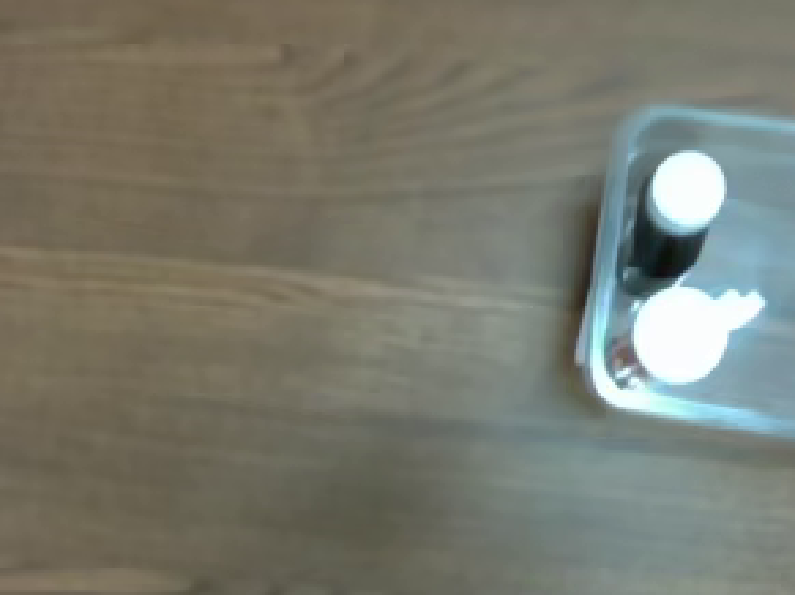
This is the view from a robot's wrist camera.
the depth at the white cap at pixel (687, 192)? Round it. 36cm
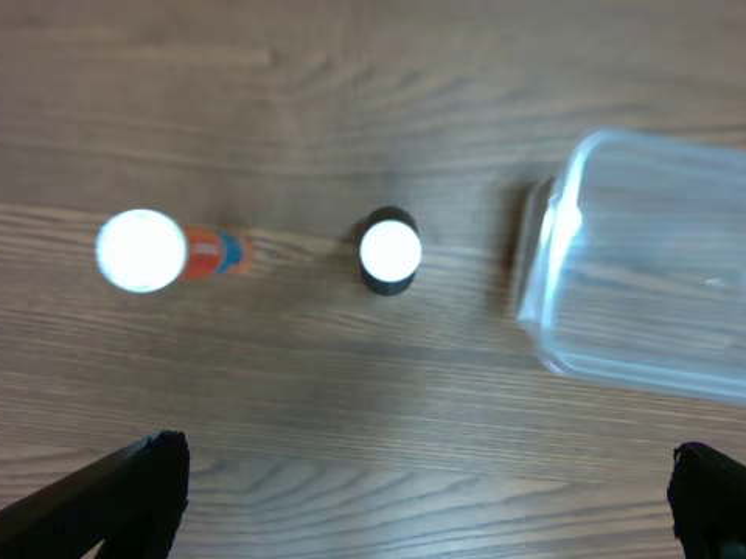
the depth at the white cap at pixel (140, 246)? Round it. 21cm
